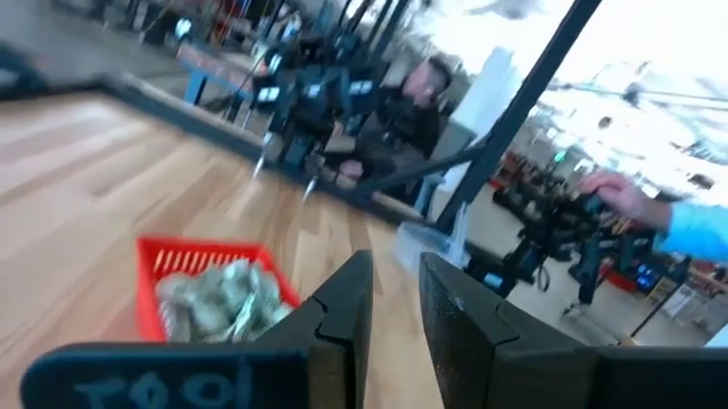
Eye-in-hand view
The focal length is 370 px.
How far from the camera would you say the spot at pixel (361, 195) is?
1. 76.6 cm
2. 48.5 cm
1
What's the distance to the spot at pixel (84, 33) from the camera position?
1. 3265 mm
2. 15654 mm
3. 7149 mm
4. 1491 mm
1
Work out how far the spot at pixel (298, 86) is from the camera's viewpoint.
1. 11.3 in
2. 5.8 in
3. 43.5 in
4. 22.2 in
4
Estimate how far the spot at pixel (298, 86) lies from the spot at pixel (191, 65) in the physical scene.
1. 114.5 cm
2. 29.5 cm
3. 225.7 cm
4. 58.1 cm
1
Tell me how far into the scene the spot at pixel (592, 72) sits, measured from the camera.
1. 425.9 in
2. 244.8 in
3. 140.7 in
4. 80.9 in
3
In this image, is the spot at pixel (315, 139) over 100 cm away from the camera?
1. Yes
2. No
2
